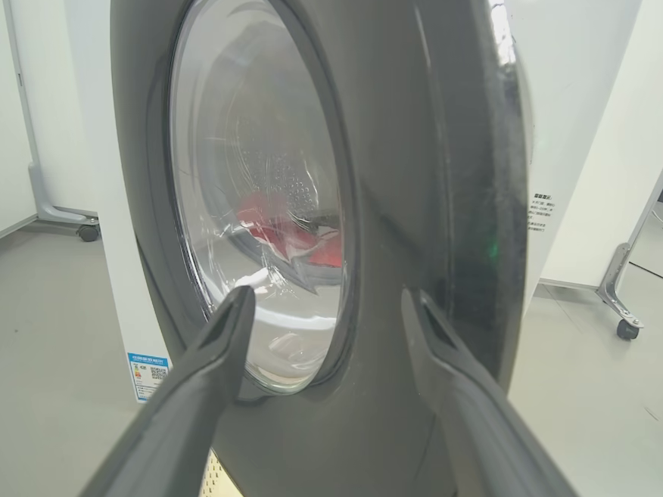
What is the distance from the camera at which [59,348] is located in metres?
0.708

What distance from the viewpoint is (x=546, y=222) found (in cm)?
41.7

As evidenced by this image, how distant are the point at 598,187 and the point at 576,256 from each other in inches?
8.04

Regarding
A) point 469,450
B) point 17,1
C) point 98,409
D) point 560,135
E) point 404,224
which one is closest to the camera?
point 469,450

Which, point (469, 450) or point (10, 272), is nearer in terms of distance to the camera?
point (469, 450)

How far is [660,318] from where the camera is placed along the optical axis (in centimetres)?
107.7

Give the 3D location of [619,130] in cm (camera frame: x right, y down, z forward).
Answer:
(68.0, -27.8, 85.4)

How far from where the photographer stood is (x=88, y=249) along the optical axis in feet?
3.413

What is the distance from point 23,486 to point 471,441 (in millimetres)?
662

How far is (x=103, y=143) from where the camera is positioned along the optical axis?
1.357 ft

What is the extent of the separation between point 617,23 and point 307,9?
36.5 centimetres

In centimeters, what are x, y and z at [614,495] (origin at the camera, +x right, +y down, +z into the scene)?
(43.8, 38.5, 56.6)

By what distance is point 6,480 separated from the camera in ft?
1.591

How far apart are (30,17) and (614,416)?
4.923 ft

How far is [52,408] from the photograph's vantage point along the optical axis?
0.592 metres

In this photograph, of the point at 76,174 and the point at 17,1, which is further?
the point at 76,174

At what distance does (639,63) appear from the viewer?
78.2cm

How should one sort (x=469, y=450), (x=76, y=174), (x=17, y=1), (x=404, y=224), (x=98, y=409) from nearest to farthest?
(x=469, y=450)
(x=404, y=224)
(x=98, y=409)
(x=17, y=1)
(x=76, y=174)

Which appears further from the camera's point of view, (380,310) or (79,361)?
(79,361)

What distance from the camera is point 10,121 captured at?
34.44 inches

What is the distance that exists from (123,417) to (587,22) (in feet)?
2.588

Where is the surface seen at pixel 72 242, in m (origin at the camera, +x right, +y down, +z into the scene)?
(-0.751, -0.016, 1.069)

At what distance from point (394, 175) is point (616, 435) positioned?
2.760 feet
